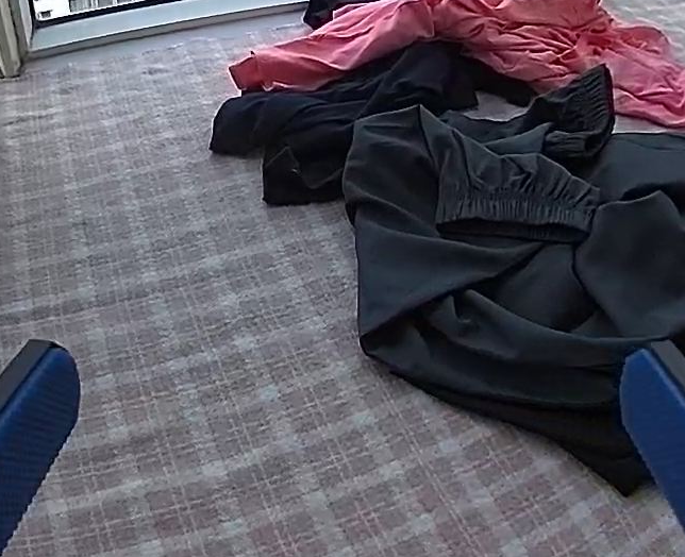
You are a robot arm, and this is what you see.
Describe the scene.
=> Several crumpled garments, some dark and one pink, lie in a loose pile on a checked, carpet-like surface. Two blue gripper fingers show at the lower left and right edges. Part of a light-coloured frame is visible at the top left.
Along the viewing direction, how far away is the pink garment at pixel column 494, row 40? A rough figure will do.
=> Measured from the camera, the pink garment at pixel column 494, row 40 is 62 centimeters away.
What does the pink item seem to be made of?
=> It seems to be made of soft, thin fabric.
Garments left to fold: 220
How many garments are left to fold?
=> 220 garments
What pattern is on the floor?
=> A plaid check
